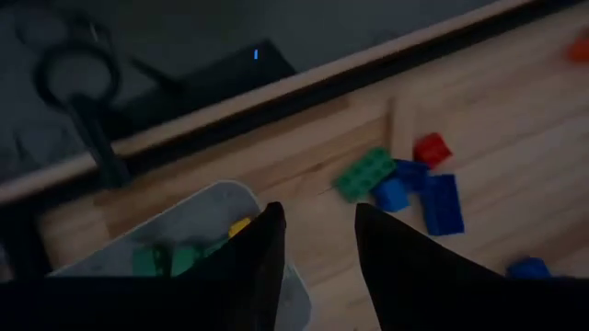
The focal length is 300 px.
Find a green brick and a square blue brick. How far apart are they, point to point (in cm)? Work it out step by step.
Green brick: at (364, 174), depth ≈ 31.3 cm
Square blue brick: at (389, 193), depth ≈ 30.2 cm
Offset in the image plane ≈ 3.0 cm
Depth offset = 31.3 - 30.2 = 1.1 cm
Distance = √(offset in the image plane² + depth offset²) = √(3.0² + 1.1²) = 3.2 cm
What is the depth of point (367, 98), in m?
0.346
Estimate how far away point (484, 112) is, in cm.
35.7
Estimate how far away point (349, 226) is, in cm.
32.6
